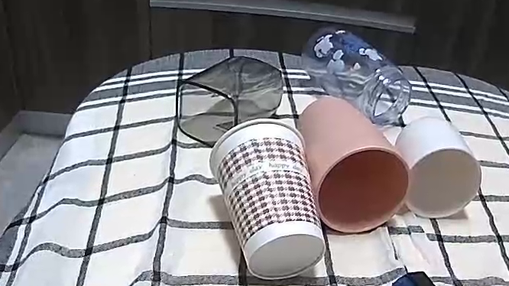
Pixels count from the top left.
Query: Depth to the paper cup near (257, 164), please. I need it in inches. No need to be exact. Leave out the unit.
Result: 12
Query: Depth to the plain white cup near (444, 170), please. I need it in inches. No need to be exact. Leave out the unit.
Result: 13
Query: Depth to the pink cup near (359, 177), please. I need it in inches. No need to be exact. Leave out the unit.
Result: 14
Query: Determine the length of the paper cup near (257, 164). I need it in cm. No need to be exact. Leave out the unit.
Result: 11
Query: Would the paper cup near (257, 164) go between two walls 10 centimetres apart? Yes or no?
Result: Yes.
